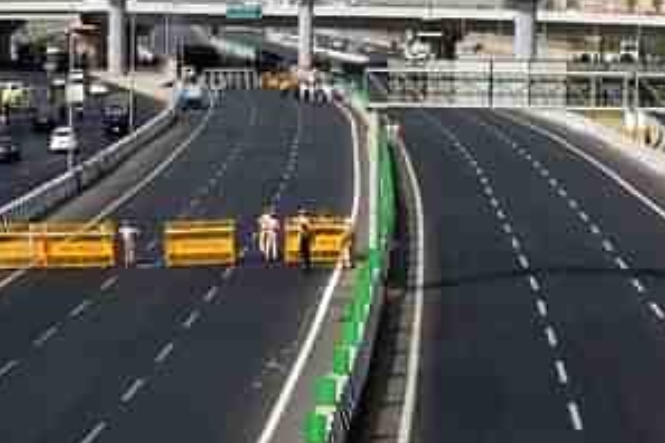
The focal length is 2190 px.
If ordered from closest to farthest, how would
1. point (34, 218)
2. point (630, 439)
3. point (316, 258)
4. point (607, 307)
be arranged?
point (630, 439)
point (607, 307)
point (316, 258)
point (34, 218)

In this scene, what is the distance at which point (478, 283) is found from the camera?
5290cm

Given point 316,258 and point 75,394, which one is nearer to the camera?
point 75,394

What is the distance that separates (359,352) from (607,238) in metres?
29.5

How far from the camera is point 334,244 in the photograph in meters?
57.1

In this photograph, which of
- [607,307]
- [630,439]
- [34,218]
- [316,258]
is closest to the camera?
[630,439]

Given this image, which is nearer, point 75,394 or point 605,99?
point 75,394

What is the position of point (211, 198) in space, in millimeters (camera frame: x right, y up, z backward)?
(-4226, 823, -76583)

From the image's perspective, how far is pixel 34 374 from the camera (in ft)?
124

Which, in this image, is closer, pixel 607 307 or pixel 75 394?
pixel 75 394

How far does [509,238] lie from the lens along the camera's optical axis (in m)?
64.6

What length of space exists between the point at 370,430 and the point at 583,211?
138 feet

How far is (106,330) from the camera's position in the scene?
44.0 meters

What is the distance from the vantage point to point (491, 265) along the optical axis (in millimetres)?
57196

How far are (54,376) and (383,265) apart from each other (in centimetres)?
1622

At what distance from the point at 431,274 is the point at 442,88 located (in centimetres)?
572

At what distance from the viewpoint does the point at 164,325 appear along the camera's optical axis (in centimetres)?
4478

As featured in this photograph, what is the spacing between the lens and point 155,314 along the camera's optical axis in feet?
153

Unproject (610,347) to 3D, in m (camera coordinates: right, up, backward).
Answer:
(5.34, -2.43, -42.04)

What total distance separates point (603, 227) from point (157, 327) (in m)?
26.8

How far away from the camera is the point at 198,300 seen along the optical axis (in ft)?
160

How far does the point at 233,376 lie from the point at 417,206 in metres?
38.5

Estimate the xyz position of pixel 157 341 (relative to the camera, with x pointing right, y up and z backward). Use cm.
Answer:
(-337, -231, -4241)
